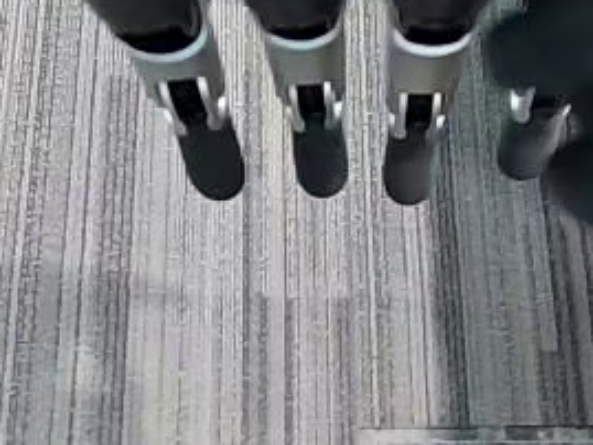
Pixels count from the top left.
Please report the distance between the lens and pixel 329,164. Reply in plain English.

In this image, the depth of pixel 329,164 is roughly 188 millimeters.

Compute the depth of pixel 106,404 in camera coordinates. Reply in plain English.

The camera's distance to pixel 106,404 comes out to 543 millimeters.

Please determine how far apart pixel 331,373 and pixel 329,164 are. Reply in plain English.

Pixel 331,373 and pixel 329,164 are 396 millimeters apart.

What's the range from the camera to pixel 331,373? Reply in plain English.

In camera coordinates, pixel 331,373 has a depth of 556 millimeters.

